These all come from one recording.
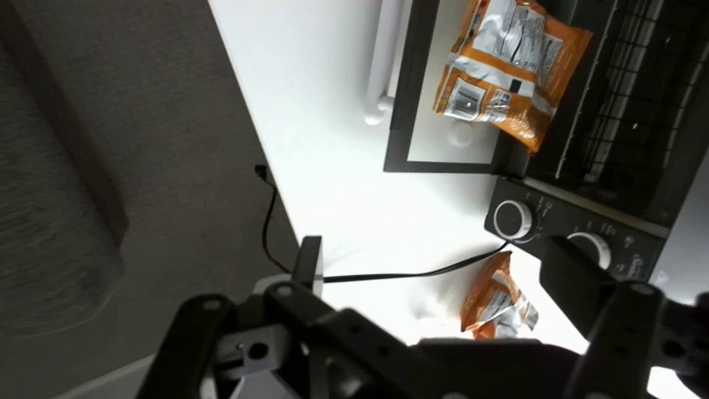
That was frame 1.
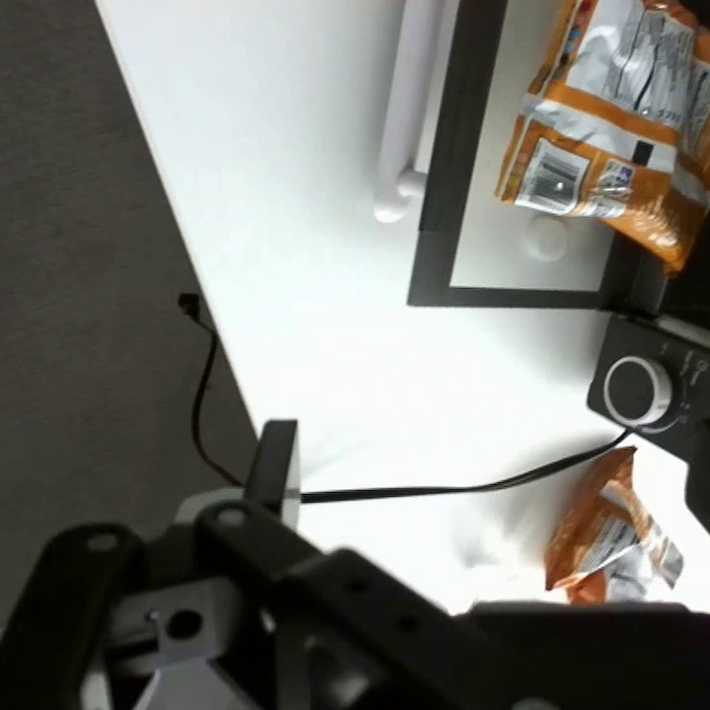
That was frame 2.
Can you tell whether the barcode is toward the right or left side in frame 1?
right
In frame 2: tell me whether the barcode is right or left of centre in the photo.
right
